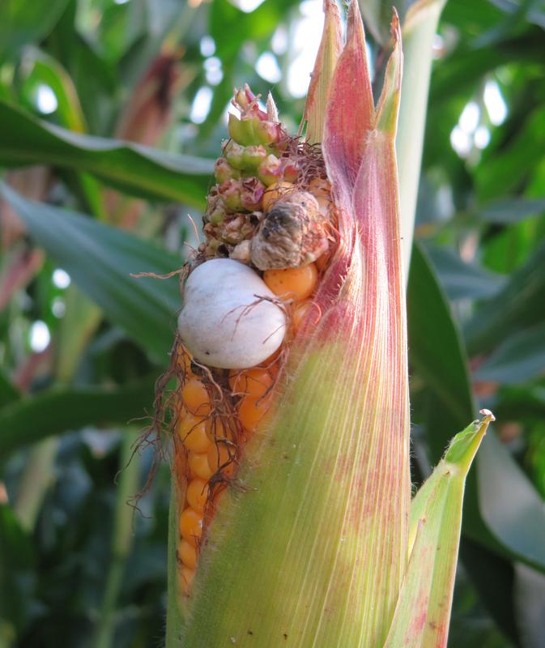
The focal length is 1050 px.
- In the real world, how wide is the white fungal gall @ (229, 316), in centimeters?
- It's about 2.7 cm across.
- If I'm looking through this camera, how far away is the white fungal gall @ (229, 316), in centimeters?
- Roughly 24.7 cm.
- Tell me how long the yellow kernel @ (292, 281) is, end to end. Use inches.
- Probably 0.5 in.
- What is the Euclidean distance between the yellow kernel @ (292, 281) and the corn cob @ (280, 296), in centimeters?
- The distance is about 0.6 cm.
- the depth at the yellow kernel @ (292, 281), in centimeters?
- Somewhere near 26.4 cm.
